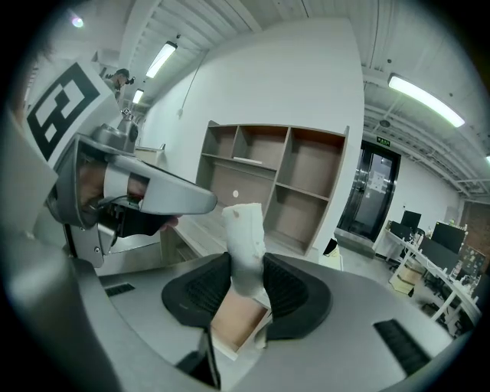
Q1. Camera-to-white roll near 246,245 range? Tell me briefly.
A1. Approximately 3.9 inches.

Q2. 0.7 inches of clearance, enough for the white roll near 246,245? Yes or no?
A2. No.

